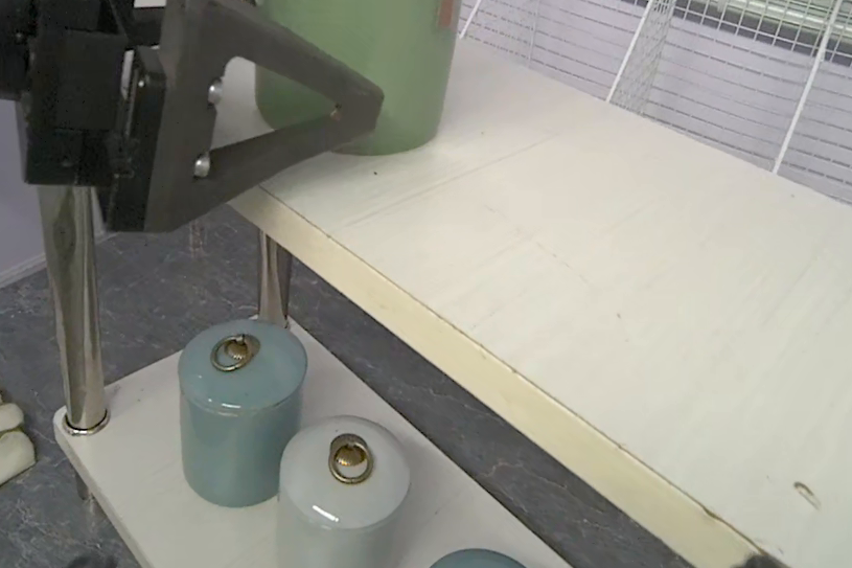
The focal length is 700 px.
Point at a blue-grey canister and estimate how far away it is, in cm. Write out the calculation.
Position in the image: (243, 412)
Edge pixels: (180, 413), (300, 413)
Size in pixels = 300 - 180 = 120 px
Real size ≈ 7.2 cm
Distance = focal length * real size / size in pixels = 700 * 7.2 / 120 = 42.0 cm
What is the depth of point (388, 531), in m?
0.39
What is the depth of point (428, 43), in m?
0.26
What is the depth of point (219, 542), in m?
0.44
